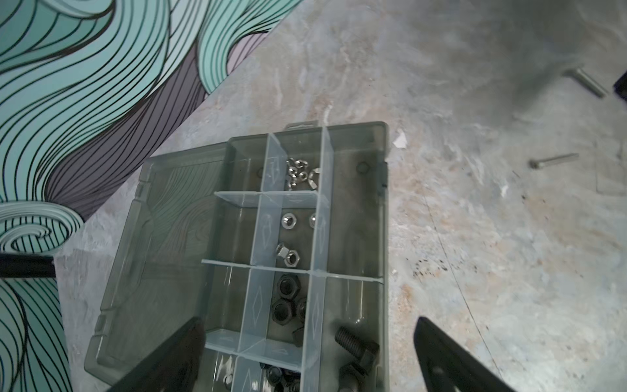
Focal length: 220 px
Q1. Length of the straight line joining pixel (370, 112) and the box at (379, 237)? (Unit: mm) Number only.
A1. 152

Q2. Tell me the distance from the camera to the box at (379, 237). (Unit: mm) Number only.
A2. 238

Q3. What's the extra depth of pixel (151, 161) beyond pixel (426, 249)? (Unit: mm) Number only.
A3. 152

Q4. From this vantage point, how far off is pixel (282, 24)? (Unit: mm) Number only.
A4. 382

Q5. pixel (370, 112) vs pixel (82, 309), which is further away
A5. pixel (82, 309)

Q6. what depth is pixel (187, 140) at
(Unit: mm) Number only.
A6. 380

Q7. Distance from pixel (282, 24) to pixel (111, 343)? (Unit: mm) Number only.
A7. 537

